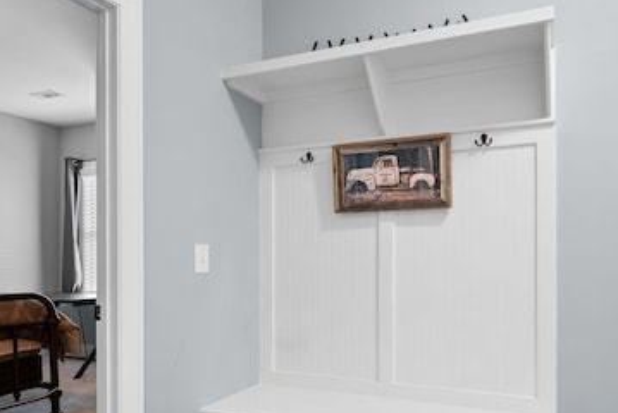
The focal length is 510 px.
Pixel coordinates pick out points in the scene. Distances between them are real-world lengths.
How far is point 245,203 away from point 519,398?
1.50 m

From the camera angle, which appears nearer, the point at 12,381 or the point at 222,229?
the point at 222,229

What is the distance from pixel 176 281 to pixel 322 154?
88 centimetres

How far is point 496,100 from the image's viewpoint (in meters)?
2.13

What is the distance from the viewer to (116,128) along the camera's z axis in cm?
191

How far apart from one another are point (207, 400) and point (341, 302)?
72cm

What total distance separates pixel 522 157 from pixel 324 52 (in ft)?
3.02

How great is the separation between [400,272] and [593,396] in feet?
3.02

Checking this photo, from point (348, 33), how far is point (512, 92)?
2.69 ft

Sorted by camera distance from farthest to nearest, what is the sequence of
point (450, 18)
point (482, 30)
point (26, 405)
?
point (26, 405), point (450, 18), point (482, 30)

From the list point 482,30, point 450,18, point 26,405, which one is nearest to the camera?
point 482,30

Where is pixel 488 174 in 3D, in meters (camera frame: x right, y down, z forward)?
(0.74, -0.13, 2.06)

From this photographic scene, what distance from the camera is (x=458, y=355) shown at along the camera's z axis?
2.05m

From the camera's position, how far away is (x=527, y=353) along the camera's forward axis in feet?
6.25

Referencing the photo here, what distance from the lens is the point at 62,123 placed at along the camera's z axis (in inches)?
248

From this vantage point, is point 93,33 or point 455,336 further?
point 93,33

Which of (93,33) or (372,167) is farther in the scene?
(93,33)

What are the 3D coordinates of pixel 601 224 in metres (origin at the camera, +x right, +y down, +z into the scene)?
(1.13, 0.07, 1.86)

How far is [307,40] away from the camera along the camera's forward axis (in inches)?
102

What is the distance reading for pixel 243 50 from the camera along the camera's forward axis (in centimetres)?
259

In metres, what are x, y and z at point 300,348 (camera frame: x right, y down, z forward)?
(-0.03, 0.69, 2.45)

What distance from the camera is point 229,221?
2.40m

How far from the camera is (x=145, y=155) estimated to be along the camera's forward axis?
1994 mm
